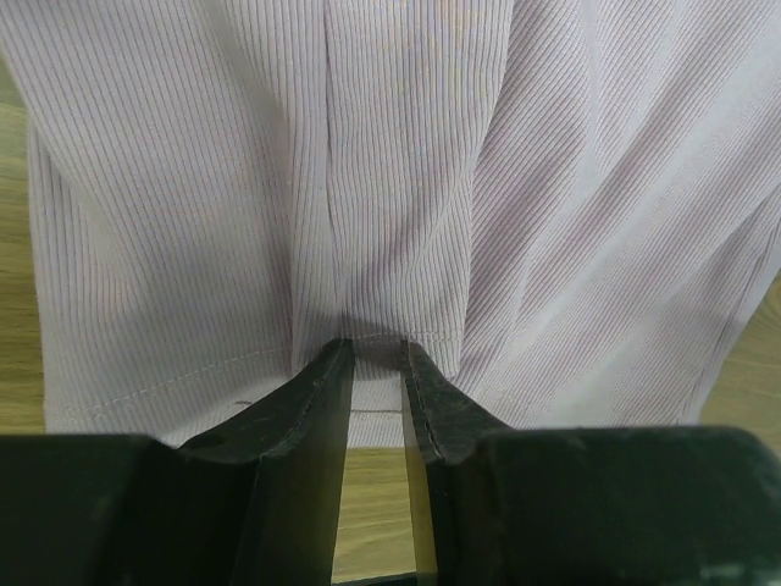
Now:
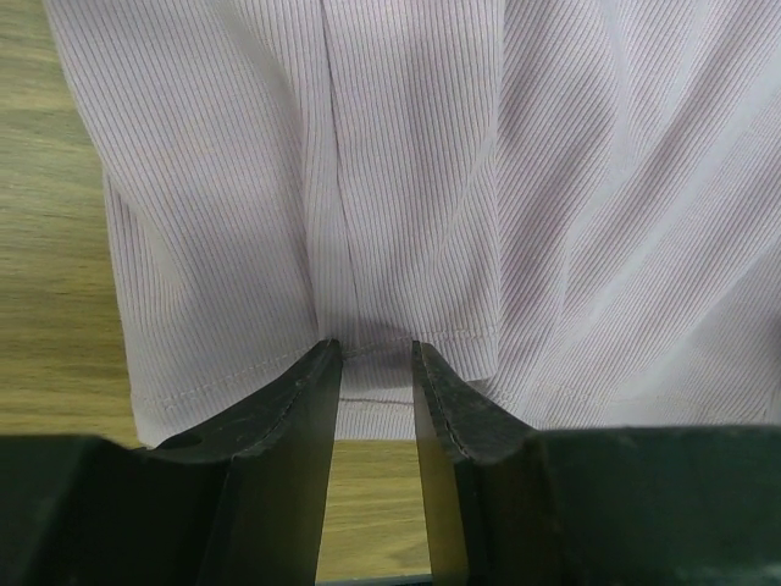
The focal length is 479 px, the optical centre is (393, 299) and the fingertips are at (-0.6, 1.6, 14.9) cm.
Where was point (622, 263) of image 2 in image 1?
[573, 278]
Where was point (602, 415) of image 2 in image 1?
[539, 422]
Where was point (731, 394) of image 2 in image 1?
[650, 403]
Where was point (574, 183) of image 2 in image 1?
[540, 198]
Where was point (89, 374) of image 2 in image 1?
out of view
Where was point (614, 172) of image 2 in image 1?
[576, 190]
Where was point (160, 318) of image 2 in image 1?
[96, 316]
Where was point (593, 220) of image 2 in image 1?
[552, 236]
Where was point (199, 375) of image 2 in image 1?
[136, 380]
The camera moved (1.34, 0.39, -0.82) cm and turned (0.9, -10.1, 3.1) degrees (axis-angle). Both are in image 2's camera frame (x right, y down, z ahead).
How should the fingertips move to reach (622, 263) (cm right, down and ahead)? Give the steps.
In image 1: (573, 278)
Lens distortion: small
With the camera's turn undone = (573, 278) rotated by (-0.9, 10.1, -3.1) degrees = (676, 271)
Disparity in x = 676 - 622 = 54 px
Pixels from centre = 676 - 393 = 283 px
Depth = (focal length * move right - pixels from centre * move ahead) / disparity = (479 * 1.34 - 283 * (-0.82)) / 54 = (641.86 - (-232.06)) / 54 = 873.92 / 54 = 16.2 cm
Right of the camera = (x - centre x) * depth / focal length = (622 - 393) * 16.2 / 479 = 7.7 cm
Down from the camera = (y - centre y) * depth / focal length = (263 - 299) * 16.2 / 479 = -1.2 cm
Offset = (right, down, depth) - fingertips = (7.7, -1.2, 16.2) - (-0.6, 1.6, 14.9) = (8.3, -2.8, 1.3) cm
Between the fingers? no
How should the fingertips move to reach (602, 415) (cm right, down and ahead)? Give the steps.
In image 1: (539, 422)
Lens distortion: small
With the camera's turn undone = (539, 422) rotated by (-0.9, 10.1, -3.1) degrees = (646, 429)
Disparity in x = 646 - 602 = 44 px
Pixels from centre = 646 - 393 = 253 px
Depth = (focal length * move right - pixels from centre * move ahead) / disparity = (479 * 1.34 - 253 * (-0.82)) / 44 = (641.86 - (-207.46)) / 44 = 849.32 / 44 = 19.3 cm
Right of the camera = (x - centre x) * depth / focal length = (602 - 393) * 19.3 / 479 = 8.4 cm
Down from the camera = (y - centre y) * depth / focal length = (415 - 299) * 19.3 / 479 = 4.7 cm
Offset = (right, down, depth) - fingertips = (8.4, 4.7, 19.3) - (-0.6, 1.6, 14.9) = (9.0, 3.1, 4.4) cm
Between the fingers? no
